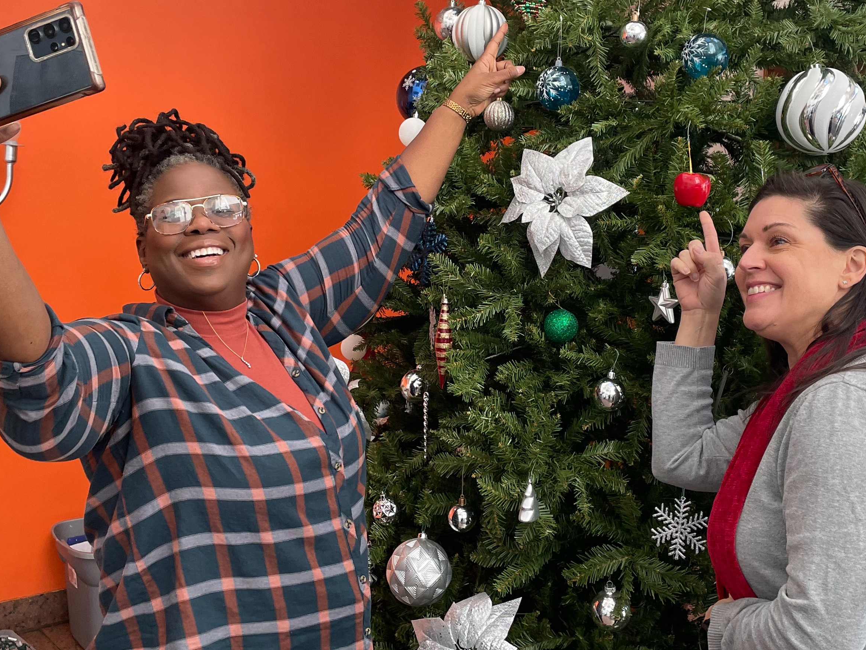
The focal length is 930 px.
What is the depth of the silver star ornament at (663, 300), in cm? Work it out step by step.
Edges: (664, 281), (673, 323)
Actual span ≈ 6.7 cm
Apparent span = sqrt((673 - 664)^2 + (323 - 281)^2) = 43 px
Distance from the camera = focal length * actual span / apparent span = 930 * 6.7 / 43 = 144.9 cm
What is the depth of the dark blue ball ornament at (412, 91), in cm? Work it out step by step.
Edges: (423, 65), (402, 116)
Actual span ≈ 10.3 cm
Apparent span = sqrt((423 - 402)^2 + (116 - 65)^2) = 55 px
Distance from the camera = focal length * actual span / apparent span = 930 * 10.3 / 55 = 174.2 cm
